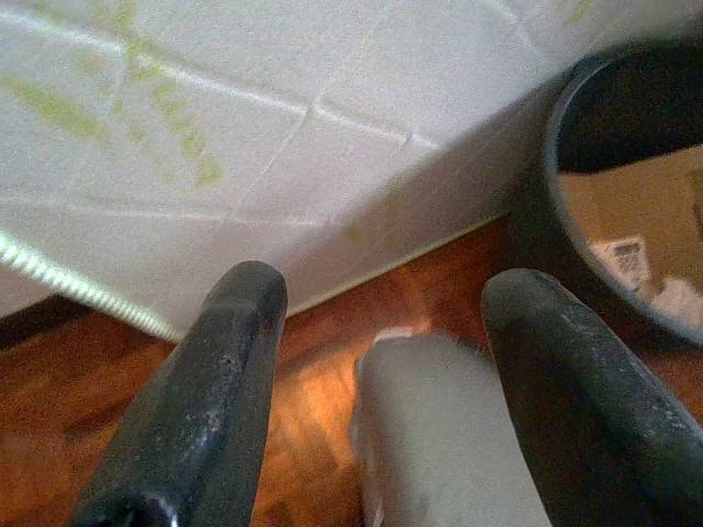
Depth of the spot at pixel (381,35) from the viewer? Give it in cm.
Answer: 23.5 centimeters
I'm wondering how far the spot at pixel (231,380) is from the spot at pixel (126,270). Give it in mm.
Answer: 298 millimeters
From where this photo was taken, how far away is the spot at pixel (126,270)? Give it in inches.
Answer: 12.6 inches
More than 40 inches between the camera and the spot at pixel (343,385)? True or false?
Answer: False
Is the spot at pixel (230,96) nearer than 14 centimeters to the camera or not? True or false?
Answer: False
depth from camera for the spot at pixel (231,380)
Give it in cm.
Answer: 6.2 centimeters
